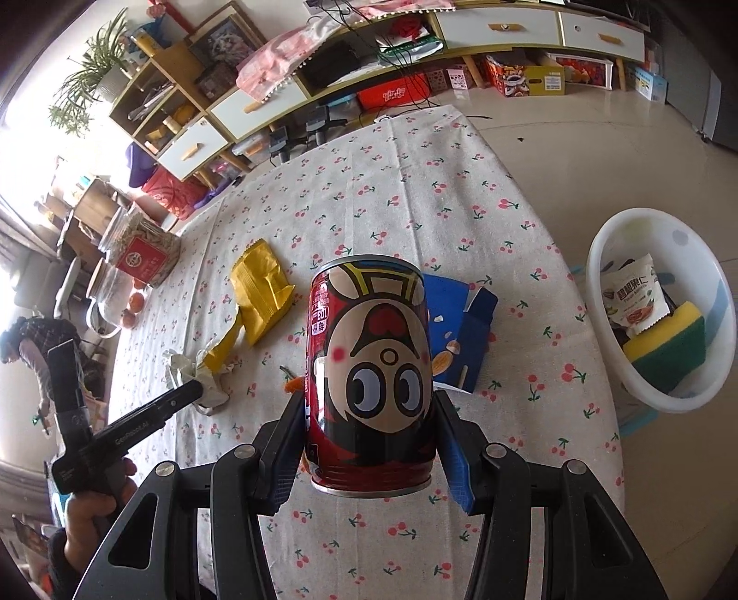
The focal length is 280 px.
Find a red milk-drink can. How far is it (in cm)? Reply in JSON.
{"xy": [370, 438], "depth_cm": 8.7}
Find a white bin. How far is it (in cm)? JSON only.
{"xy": [608, 250], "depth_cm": 17.9}
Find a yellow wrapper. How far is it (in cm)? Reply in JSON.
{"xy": [262, 290], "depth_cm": 26.1}
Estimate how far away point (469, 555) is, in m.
0.128
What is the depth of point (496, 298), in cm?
17.3
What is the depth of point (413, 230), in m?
0.233
